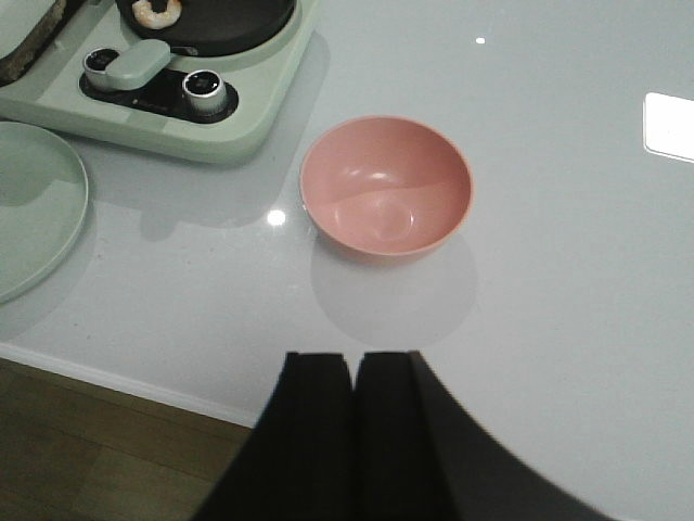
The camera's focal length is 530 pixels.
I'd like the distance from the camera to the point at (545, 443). I'd estimate 372 mm.
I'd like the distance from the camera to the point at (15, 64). I'd estimate 440 mm.
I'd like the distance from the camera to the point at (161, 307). I'd estimate 413 mm.
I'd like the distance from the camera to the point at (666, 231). I'd estimate 462 mm.
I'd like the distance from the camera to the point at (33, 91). I'd estimate 438 mm.
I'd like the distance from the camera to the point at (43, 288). I'd estimate 417 mm.
